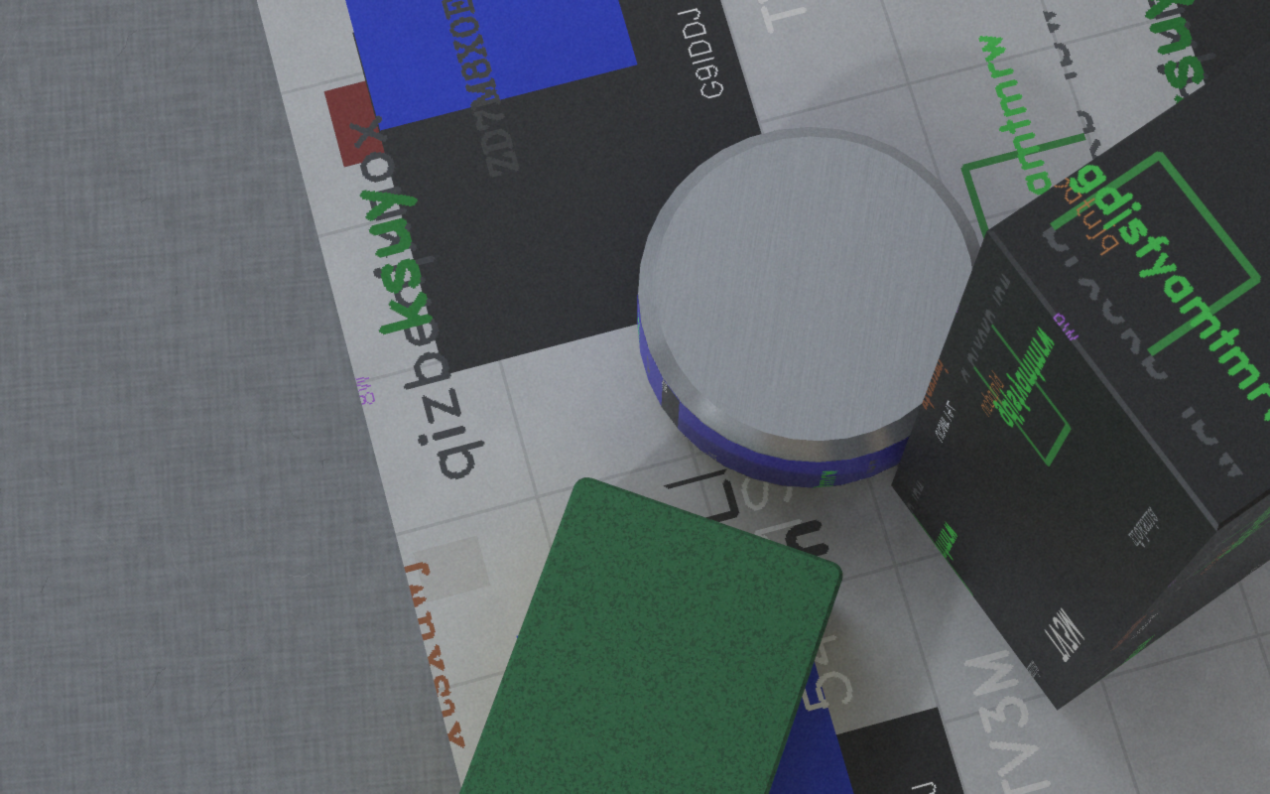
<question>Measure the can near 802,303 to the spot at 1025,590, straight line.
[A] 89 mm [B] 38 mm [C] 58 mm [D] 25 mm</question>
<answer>A</answer>
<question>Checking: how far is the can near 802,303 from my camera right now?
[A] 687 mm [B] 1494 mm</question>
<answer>A</answer>
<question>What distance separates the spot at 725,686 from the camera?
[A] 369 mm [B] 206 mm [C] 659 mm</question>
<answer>C</answer>
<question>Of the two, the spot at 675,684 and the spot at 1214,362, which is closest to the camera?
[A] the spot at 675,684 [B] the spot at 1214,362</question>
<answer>B</answer>
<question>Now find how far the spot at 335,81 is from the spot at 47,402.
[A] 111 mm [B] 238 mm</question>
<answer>A</answer>
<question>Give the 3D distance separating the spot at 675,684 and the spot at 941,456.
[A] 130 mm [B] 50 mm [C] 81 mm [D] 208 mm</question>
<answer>C</answer>
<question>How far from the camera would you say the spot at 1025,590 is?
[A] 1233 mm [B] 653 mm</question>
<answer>B</answer>
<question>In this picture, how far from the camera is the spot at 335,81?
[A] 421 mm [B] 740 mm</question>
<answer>B</answer>
